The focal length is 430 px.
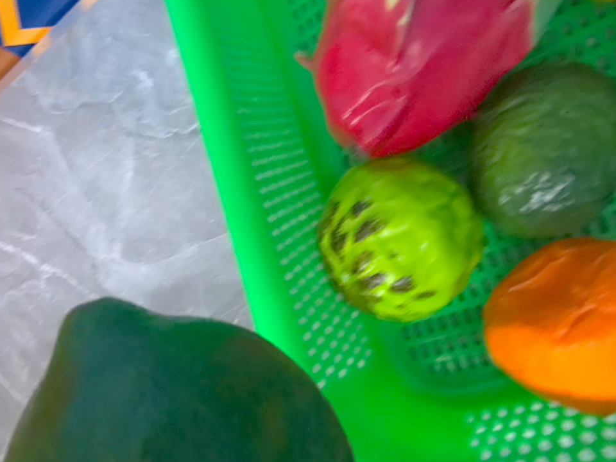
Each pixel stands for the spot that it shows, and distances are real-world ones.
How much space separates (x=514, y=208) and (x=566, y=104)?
42mm

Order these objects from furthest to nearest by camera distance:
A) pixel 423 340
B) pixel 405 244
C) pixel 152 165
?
pixel 152 165 > pixel 423 340 > pixel 405 244

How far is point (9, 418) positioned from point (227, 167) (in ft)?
1.227

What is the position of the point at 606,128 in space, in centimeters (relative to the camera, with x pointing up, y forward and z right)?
(3.6, 21.4, 11.4)

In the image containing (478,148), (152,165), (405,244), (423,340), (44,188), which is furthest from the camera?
(44,188)

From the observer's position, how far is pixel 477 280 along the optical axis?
267mm

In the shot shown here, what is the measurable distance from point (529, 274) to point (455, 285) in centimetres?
3.6

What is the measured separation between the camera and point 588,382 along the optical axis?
192mm

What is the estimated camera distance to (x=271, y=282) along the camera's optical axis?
0.205 meters

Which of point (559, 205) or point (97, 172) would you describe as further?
point (97, 172)

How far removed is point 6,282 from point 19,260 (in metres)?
0.031

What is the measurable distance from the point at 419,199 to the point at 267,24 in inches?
6.89

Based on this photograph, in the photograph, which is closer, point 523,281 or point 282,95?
point 523,281

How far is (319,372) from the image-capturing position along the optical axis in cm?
20.9

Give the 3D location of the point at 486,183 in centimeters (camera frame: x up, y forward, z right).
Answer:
(1.9, 22.4, 7.6)

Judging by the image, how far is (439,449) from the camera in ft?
0.712

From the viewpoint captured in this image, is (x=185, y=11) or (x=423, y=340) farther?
(x=423, y=340)

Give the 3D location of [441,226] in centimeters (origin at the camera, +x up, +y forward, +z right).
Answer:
(0.1, 20.9, 5.4)

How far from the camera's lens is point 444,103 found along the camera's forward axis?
0.705 ft

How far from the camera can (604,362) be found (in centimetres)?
18.8

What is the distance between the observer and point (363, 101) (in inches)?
8.15

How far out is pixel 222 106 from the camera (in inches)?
8.88

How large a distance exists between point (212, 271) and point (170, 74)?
0.159 m
